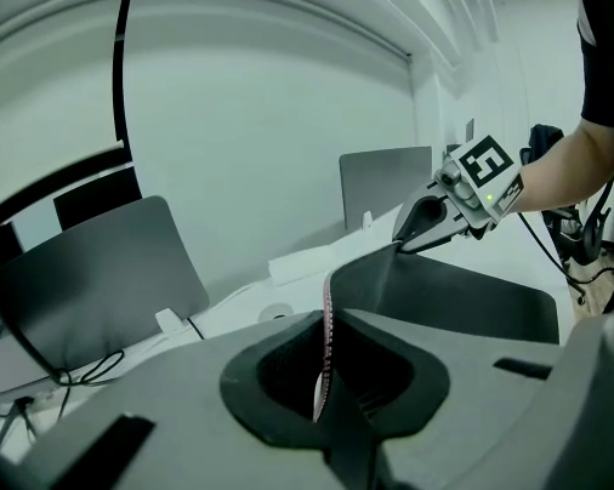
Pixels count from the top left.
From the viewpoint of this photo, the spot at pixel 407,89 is 100 centimetres away.
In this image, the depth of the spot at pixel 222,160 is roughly 54 centimetres.
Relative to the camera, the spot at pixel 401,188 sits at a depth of 70 centimetres.
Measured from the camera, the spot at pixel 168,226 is 28 centimetres away.
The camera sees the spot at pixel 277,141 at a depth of 62 centimetres.
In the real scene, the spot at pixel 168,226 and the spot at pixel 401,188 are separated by 80 centimetres, point to point.
